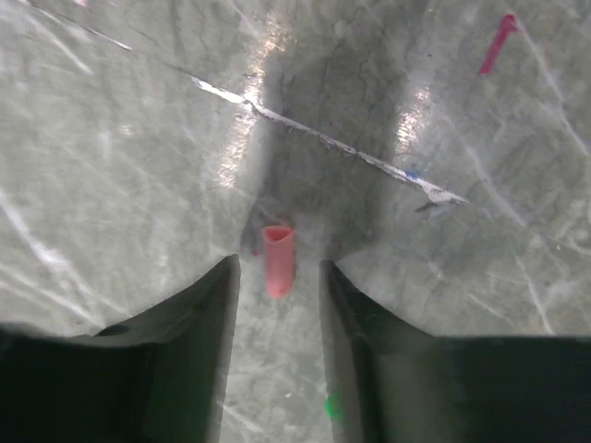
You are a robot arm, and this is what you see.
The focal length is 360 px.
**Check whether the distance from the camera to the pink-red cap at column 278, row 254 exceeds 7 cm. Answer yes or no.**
yes

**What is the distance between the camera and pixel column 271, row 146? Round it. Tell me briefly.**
Its depth is about 13 cm.

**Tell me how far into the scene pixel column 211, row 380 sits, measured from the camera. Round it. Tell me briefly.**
Depth: 10 cm.

